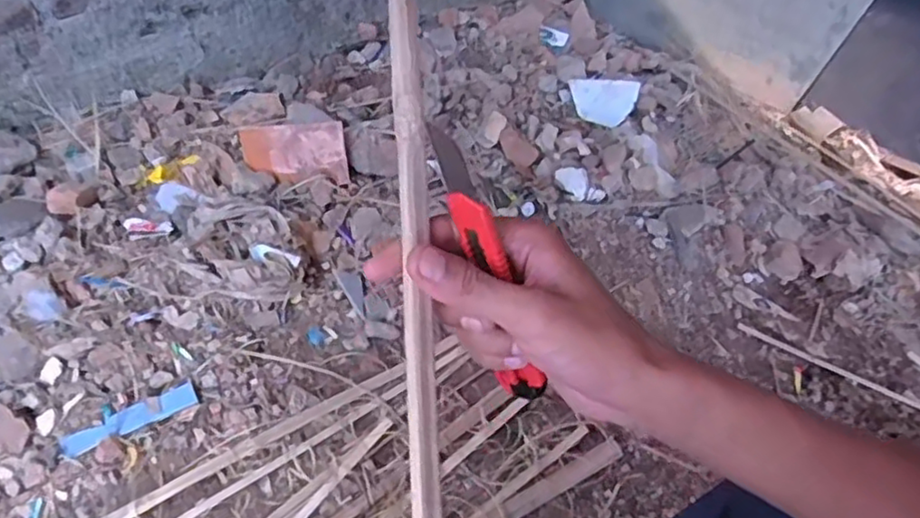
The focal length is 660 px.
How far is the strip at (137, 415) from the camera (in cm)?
100.4
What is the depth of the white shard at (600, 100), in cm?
151.6
